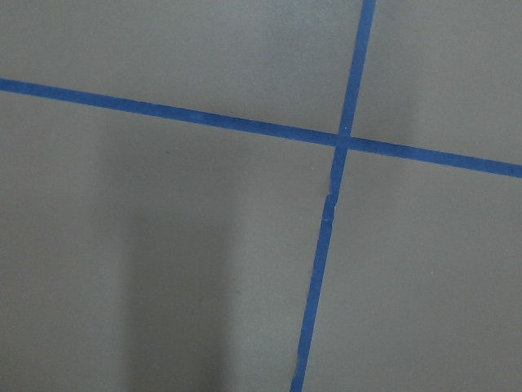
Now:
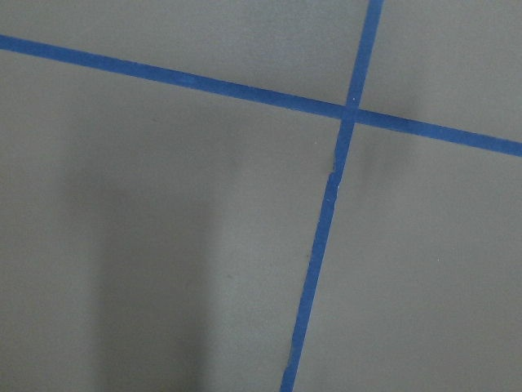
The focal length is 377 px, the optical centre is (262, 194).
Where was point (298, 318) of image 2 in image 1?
[302, 330]
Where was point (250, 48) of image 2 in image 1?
[251, 87]
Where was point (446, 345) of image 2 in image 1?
[444, 354]
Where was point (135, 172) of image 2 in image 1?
[152, 200]
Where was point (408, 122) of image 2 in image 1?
[396, 147]
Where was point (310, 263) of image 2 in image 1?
[312, 278]
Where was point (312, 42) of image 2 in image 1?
[306, 79]
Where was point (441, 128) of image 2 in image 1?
[428, 151]
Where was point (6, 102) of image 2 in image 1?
[38, 141]
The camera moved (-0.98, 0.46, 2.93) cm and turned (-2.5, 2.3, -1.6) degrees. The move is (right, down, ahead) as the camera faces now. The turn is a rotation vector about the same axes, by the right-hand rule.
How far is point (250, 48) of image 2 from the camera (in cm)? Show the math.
Match in image 1: (251, 87)
Lens distortion: small
Without the rotation = (251, 87) rotated by (2.5, -2.3, 1.6) degrees = (239, 68)
Parallax in y = 68 - 48 = 20 px
Pixels from centre = 68 - 194 = -126 px
Depth = (focal length * move down - pixels from centre * move ahead) / parallax = (377 * 0.46 - (-126) * 2.93) / 20 = (173.42 - (-369.18)) / 20 = 542.6 / 20 = 27.1 cm
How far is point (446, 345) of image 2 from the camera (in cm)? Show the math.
Match in image 1: (444, 354)
Lens distortion: small
Without the rotation = (444, 354) rotated by (2.5, -2.3, 1.6) degrees = (419, 337)
Parallax in x = 419 - 446 = -27 px
Pixels from centre = 419 - 262 = 157 px
Depth = (focal length * move right - pixels from centre * move ahead) / parallax = (377 * (-0.98) - 157 * 2.93) / (-27) = (-369.46 - 460.01) / (-27) = -829.47 / (-27) = 30.7 cm
